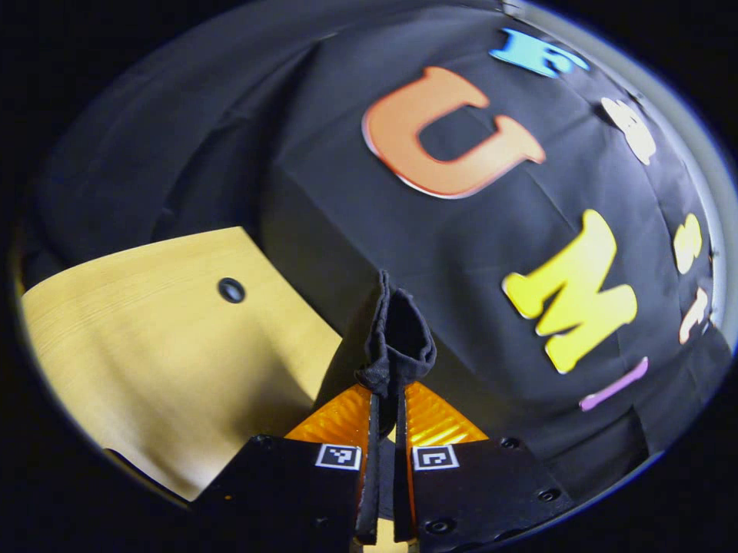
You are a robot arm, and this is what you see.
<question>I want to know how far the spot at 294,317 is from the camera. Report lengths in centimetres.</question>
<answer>46.3 centimetres or so.</answer>
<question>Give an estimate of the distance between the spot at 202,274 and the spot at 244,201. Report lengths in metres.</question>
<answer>Roughly 0.241 metres in a straight line.</answer>
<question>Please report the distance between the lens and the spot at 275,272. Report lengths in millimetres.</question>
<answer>Somewhere near 517 millimetres.</answer>
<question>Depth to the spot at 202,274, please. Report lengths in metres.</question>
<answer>Close to 0.350 metres.</answer>
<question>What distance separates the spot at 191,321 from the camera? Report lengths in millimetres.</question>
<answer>275 millimetres from the camera.</answer>
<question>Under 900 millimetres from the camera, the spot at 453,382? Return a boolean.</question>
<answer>true</answer>
